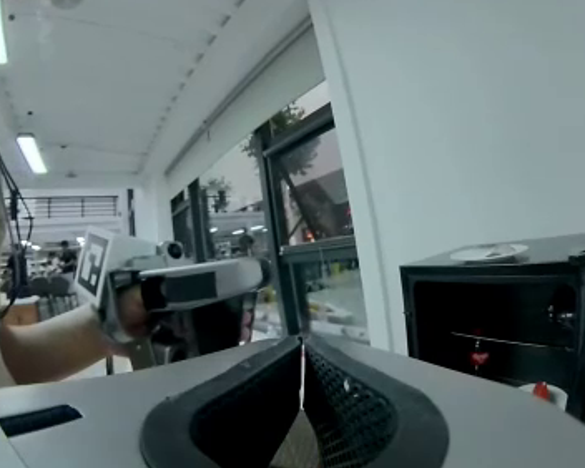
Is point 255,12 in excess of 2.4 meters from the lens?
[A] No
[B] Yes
[A]
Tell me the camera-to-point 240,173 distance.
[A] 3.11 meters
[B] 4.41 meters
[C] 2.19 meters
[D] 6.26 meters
[C]
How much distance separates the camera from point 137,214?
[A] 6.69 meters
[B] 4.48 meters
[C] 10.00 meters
[B]
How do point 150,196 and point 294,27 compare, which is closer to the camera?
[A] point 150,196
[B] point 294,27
[B]
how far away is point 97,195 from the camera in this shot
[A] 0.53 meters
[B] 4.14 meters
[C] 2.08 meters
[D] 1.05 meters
[B]
